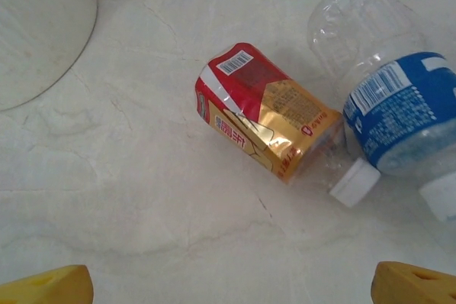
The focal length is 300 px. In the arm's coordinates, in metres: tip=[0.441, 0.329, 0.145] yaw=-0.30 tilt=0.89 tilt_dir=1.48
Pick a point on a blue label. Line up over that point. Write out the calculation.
Blue label: at (412, 113)
Going straight down, the gripper lands at: (278, 289)
Gap right in the picture ≈ 0.085 m
Gap up in the picture ≈ 0.083 m
Picture right, in the arm's axes = (cos(yaw), sin(yaw)) = (cos(-0.30), sin(-0.30)) = (0.955, -0.296)
Picture up, in the arm's axes = (-sin(yaw), cos(yaw)) = (0.296, 0.955)
Move = gap right · picture right + gap up · picture up = 0.085 · (0.955, -0.296) + 0.083 · (0.296, 0.955) = (0.106, 0.054) m
New position = tip + move = (0.441, 0.329) + (0.106, 0.054) = (0.547, 0.383) m
Length of the move = √(0.106² + 0.054²) = 0.119 m
Already lined up (within 0.02 m)? 0.119 ≥ 0.02, so no
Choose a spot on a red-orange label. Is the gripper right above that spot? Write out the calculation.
Red-orange label: at (269, 121)
Going straight down, the gripper lands at: (278, 289)
Gap right in the picture ≈ 0.009 m (measured in the arm's xy plane; from this camera angle, the point appears left of the landing spot)
Gap up in the picture ≈ 0.095 m
Picture right, in the arm's axes = (cos(yaw), sin(yaw)) = (cos(-0.30), sin(-0.30)) = (0.955, -0.296)
Picture up, in the arm's axes = (-sin(yaw), cos(yaw)) = (0.296, 0.955)
Move = gap right · picture right + gap up · picture up = 0.009 · (0.955, -0.296) + 0.095 · (0.296, 0.955) = (0.037, 0.088) m
New position = tip + move = (0.441, 0.329) + (0.037, 0.088) = (0.478, 0.417) m
Length of the move = √(0.037² + 0.088²) = 0.095 m
Lined up (within 0.02 m)? 0.095 ≥ 0.02, so no
